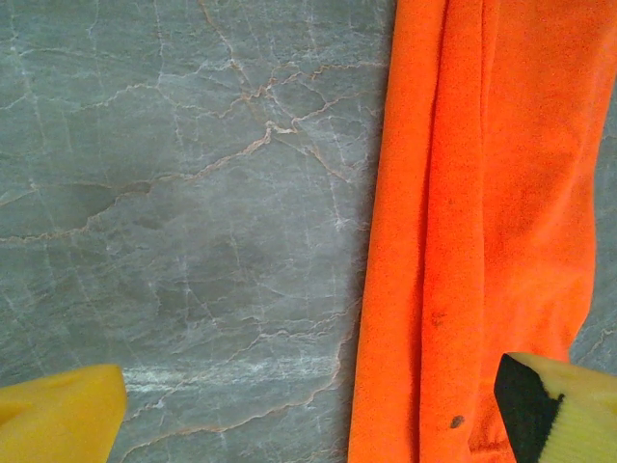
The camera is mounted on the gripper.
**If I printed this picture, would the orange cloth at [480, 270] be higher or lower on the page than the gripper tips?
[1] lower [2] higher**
2

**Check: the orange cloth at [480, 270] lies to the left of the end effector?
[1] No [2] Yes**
1

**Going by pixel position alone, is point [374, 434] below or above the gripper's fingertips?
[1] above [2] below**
2

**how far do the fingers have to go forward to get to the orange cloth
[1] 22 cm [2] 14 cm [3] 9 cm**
3

